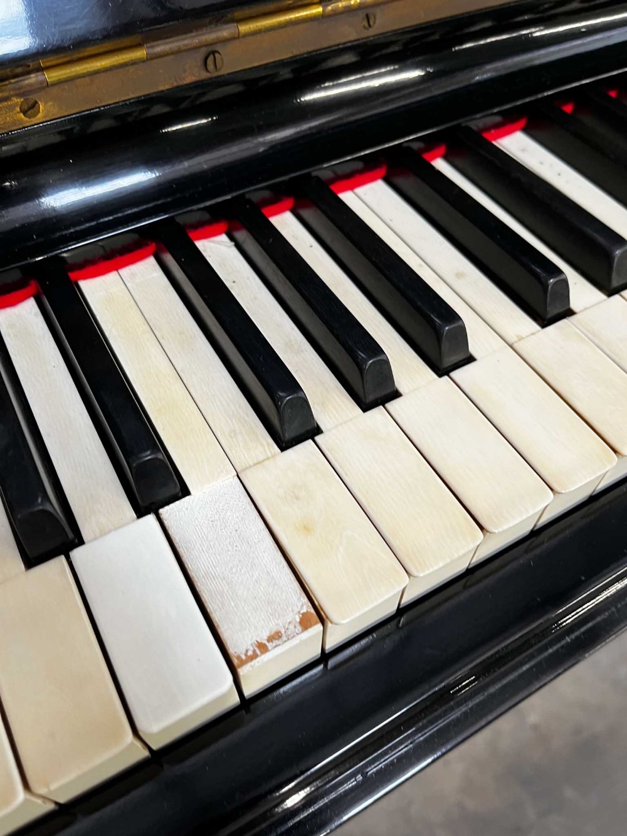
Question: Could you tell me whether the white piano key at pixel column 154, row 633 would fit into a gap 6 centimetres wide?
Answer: yes

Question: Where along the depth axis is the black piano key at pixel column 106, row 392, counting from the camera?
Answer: 28.3 centimetres

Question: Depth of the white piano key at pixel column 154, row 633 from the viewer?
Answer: 25.3 centimetres

